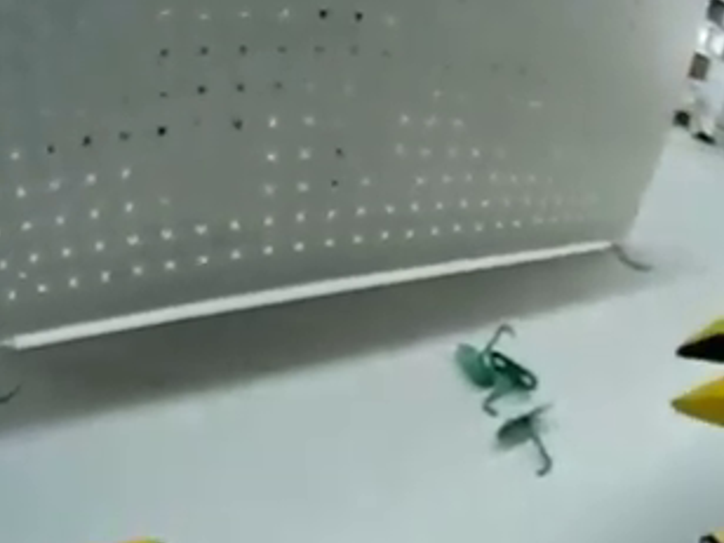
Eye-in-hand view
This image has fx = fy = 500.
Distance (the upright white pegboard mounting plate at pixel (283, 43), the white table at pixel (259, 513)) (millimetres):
287
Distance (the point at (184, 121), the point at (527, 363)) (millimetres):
315
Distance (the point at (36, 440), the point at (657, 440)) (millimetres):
446
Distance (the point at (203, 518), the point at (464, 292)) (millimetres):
309
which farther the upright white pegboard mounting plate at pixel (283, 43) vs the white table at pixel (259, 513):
upright white pegboard mounting plate
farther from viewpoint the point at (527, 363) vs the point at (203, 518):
point at (527, 363)
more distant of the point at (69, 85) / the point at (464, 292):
point at (464, 292)
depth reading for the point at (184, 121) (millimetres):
306
